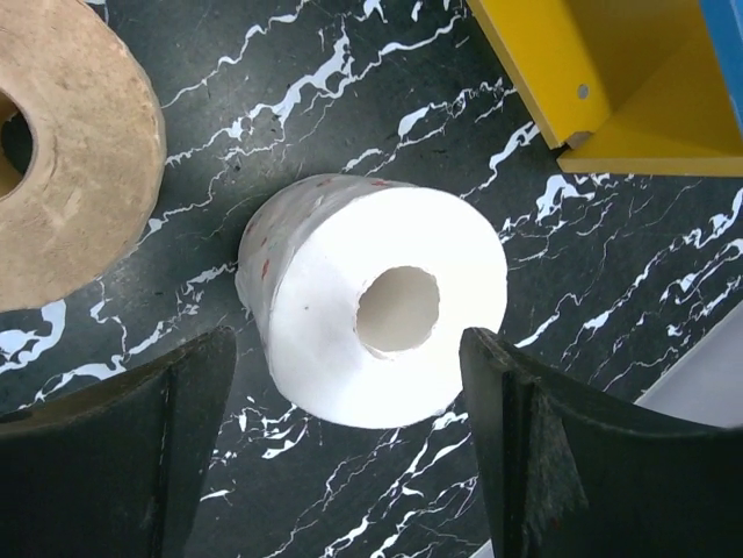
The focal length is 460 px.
[request] A person stands opposite the camera, facing it. Is 'reach left from the white roll at (365, 278)' the right advice for getting the round tan paper roll at (73, 215)?
[reply] no
[request] Which way must the camera pan, right or left, for the round tan paper roll at (73, 215) to leave the frame without ever passing the middle?
[reply] right
